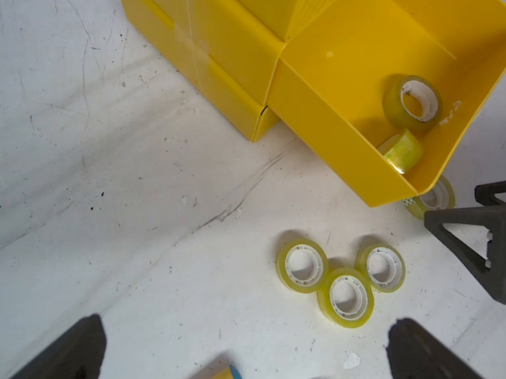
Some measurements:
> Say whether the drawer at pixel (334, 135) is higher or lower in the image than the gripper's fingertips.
Higher.
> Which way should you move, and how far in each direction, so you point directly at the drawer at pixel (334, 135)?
Right: 5.8 centimetres, up: 1.3 centimetres.
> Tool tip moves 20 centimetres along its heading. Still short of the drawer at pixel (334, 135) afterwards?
No.
